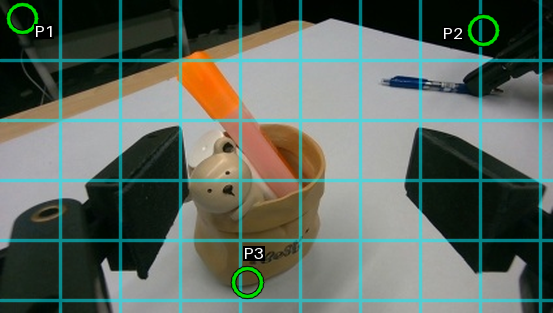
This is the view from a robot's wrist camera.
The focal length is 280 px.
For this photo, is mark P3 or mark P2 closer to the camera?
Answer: mark P3
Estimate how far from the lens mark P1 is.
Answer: about 1483 mm
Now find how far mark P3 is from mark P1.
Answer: about 2020 mm
